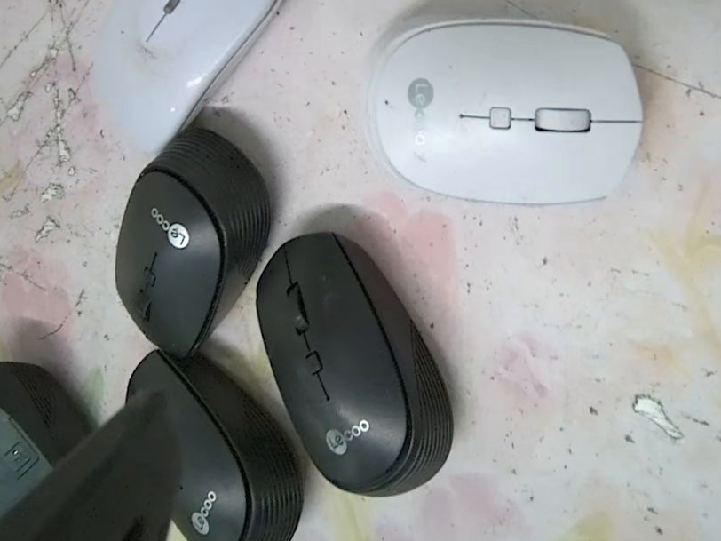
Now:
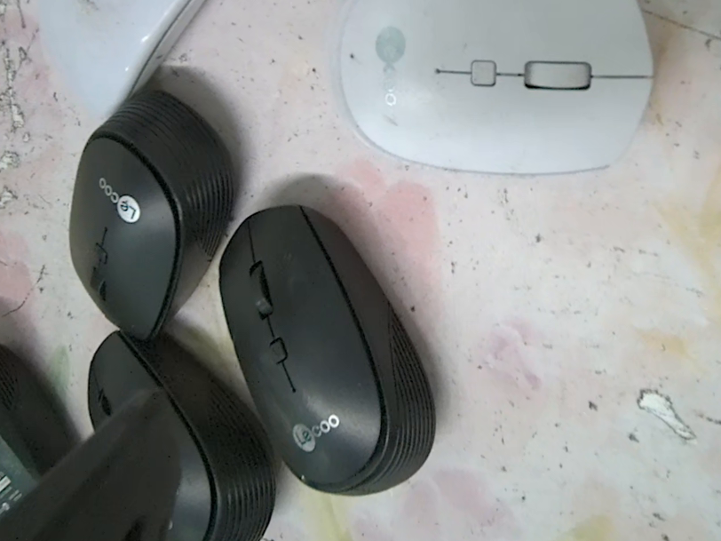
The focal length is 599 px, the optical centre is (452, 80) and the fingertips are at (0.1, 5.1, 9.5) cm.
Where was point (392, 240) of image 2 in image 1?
[413, 263]
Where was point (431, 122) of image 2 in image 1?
[454, 159]
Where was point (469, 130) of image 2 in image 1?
[486, 166]
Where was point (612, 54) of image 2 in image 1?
[608, 102]
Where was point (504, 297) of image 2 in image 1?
[515, 313]
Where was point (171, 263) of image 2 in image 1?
[214, 285]
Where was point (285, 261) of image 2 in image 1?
[320, 282]
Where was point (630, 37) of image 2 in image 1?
[624, 88]
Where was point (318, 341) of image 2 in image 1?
[351, 353]
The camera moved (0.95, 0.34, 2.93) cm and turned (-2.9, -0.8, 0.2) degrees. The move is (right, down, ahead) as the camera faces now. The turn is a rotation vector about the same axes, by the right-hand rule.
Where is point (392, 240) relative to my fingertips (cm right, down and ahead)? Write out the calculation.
In image 1: (413, 263)
Lens distortion: small
Corrected for the turn = (413, 263) rotated by (2.9, 0.8, -0.2) degrees = (422, 230)
Parallax in x = 422 - 392 = 30 px
Pixels from centre = 422 - 452 = -30 px
Depth = (focal length × move right - pixels from centre × move ahead) / parallax = (599 × 0.95 - (-30) × 2.93) / 30 = (569.05 - (-87.9)) / 30 = 656.95 / 30 = 21.9 cm
Right of the camera ≈ -2.2 cm
Down from the camera ≈ 5.5 cm
Offset = (right, down, depth) - fingertips = (-2.2, 5.5, 21.9) - (0.1, 5.1, 9.5) = (-2.3, 0.4, 12.4) cm
Would the fingertips close on that exact spot? no
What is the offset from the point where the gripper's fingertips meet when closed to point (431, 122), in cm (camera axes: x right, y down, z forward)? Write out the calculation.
In image 1: (454, 159)
Lens distortion: small
Corrected for the turn = (454, 159) rotated by (2.9, 0.8, -0.2) degrees = (463, 128)
Parallax in x = 463 - 431 = 32 px
Pixels from centre = 463 - 452 = 11 px
Depth = (focal length × move right - pixels from centre × move ahead) / parallax = (599 × 0.95 - 11 × 2.93) / 32 = (569.05 - 32.23) / 32 = 536.82 / 32 = 16.8 cm
Right of the camera = (x - centre x) × depth / focal length = (431 - 452) × 16.8 / 599 = -0.6 cm
Down from the camera = (y - centre y) × depth / focal length = (122 - 80) × 16.8 / 599 = 1.2 cm
Offset = (right, down, depth) - fingertips = (-0.6, 1.2, 16.8) - (0.1, 5.1, 9.5) = (-0.7, -3.9, 7.3) cm
Would the fingertips close on that exact spot? no
